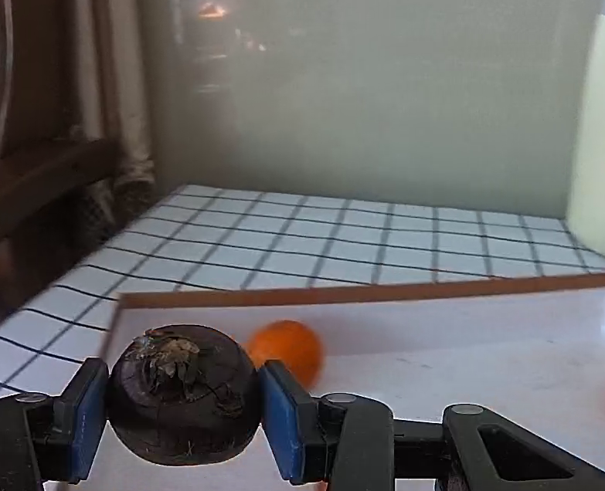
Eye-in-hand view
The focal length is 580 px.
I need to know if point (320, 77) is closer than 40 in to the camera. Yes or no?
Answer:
yes
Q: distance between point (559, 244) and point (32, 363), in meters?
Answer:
Best guess: 0.471 m.
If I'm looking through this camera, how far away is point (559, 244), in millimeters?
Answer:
The depth is 529 mm.
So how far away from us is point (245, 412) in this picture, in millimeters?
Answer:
Approximately 132 mm.
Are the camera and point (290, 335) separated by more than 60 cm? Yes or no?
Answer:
no
